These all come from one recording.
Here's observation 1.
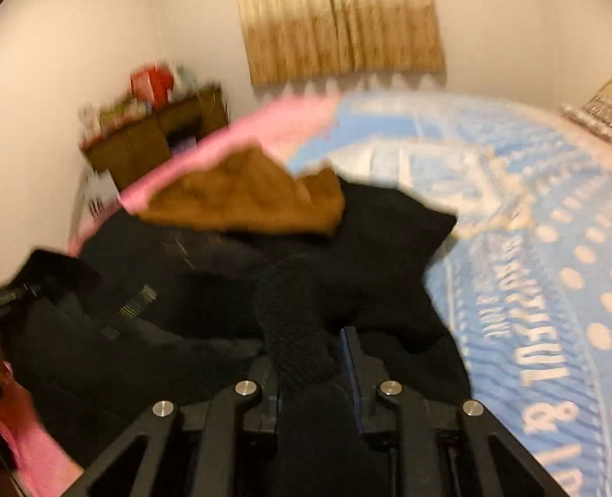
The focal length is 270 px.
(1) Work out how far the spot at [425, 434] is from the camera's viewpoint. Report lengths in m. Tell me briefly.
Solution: It's 0.052 m away.
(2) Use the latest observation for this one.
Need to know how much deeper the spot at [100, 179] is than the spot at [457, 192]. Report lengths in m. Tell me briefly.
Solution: About 1.105 m further away.
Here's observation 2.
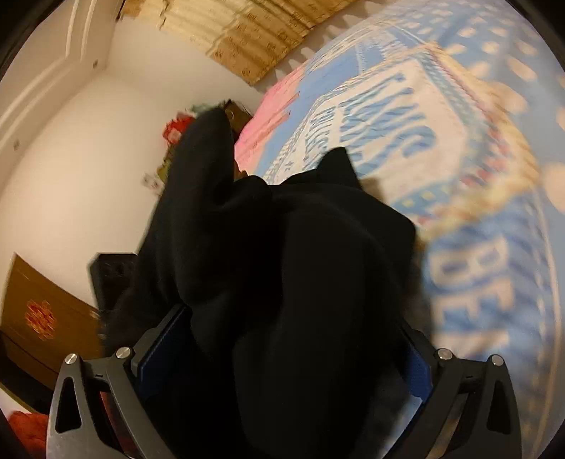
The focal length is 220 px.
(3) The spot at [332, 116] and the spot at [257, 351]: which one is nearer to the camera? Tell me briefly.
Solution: Should be the spot at [257, 351].
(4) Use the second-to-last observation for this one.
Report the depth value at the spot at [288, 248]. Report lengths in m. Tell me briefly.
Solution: Depth: 0.202 m.
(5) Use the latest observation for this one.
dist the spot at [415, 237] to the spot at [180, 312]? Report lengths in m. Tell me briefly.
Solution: They're about 0.122 m apart.
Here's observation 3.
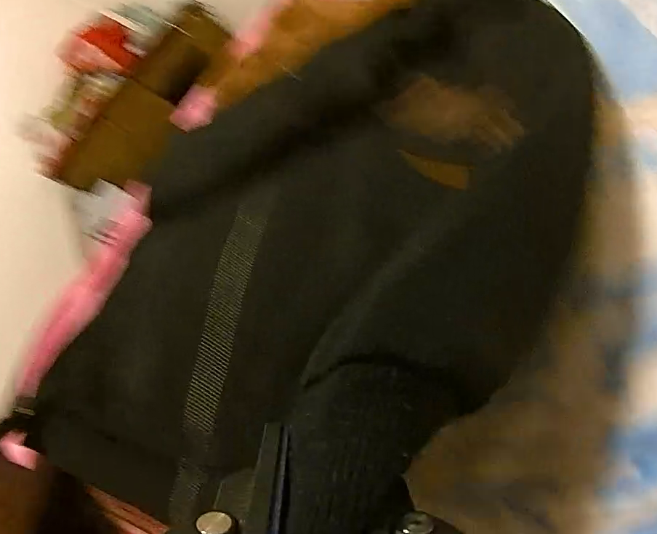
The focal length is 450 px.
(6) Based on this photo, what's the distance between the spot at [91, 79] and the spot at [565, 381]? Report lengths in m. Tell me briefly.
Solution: Roughly 2.178 m in a straight line.
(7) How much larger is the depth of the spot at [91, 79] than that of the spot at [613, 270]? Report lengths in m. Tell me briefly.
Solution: 1.588 m more distance.
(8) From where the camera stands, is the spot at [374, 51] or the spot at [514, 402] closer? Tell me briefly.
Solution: The spot at [514, 402] is closer to the camera.
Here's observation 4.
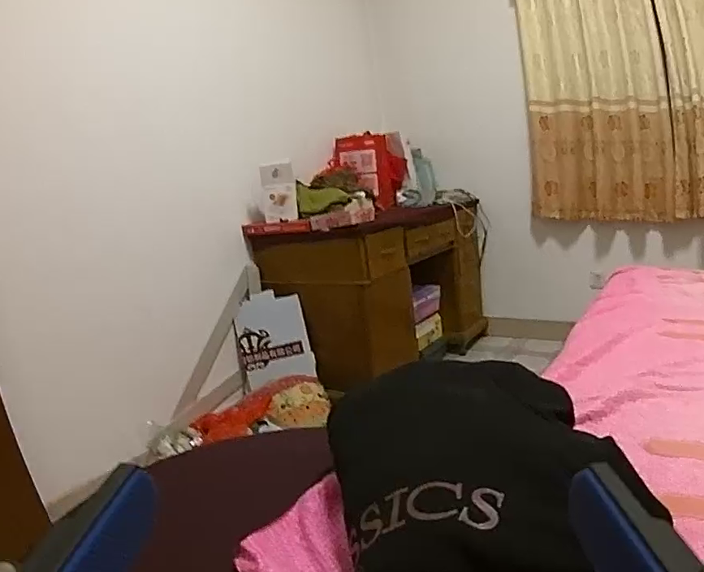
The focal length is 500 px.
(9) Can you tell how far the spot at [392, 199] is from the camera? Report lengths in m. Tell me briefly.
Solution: 2.335 m, roughly.
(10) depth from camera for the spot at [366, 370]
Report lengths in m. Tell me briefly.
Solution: That's 1.773 m.
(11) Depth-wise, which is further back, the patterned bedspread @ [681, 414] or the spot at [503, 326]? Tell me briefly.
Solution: The spot at [503, 326] is the more distant one.
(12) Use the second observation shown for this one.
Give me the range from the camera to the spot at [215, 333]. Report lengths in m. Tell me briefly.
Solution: The depth is 0.076 m.
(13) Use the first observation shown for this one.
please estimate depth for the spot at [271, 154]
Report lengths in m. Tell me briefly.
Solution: It's roughly 0.501 m from the lens.
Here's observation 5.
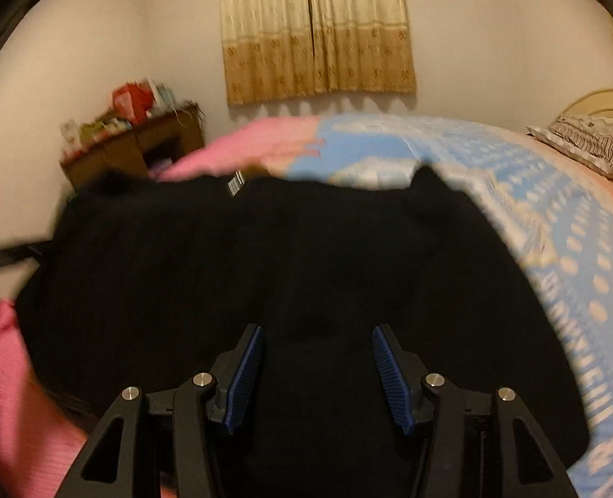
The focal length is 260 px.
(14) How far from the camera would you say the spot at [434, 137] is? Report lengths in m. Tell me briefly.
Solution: That's 0.572 m.
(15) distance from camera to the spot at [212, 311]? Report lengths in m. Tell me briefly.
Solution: 0.139 m, roughly.
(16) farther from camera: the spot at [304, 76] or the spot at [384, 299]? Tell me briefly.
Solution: That's the spot at [304, 76].
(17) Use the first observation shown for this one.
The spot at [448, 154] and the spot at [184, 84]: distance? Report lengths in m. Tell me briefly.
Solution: Roughly 2.258 m in a straight line.
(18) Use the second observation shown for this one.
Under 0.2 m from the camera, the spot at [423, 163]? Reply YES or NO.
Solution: YES
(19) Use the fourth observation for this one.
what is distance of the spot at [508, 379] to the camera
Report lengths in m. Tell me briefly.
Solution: 0.454 m from the camera.
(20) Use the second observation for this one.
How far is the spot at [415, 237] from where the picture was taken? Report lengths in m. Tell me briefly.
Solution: I'd say 0.099 m.
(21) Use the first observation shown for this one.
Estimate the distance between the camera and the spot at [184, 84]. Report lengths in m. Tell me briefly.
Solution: Maybe 1.812 m.
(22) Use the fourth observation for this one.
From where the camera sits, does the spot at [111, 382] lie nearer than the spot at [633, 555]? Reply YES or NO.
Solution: NO
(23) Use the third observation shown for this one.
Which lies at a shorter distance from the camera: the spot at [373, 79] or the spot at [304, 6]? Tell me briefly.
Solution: Closer: the spot at [373, 79]
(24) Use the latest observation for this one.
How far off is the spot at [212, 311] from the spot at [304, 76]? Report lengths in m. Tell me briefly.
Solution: Straight line: 1.910 m.
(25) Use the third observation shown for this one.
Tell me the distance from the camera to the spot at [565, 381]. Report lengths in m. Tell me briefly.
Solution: Maybe 0.133 m.
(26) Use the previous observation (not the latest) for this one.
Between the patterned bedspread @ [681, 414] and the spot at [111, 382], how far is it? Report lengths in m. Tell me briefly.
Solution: Estimated: 1.550 m.
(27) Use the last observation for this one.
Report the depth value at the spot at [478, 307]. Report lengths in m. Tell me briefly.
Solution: The spot at [478, 307] sits about 0.121 m away.
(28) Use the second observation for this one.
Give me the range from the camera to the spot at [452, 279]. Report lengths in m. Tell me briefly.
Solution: The spot at [452, 279] sits about 0.077 m away.
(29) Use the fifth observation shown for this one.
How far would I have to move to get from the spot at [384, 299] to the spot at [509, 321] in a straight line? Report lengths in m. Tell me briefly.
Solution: Around 0.079 m.
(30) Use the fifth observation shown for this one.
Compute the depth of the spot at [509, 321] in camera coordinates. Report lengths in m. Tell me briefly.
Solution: The depth is 0.109 m.
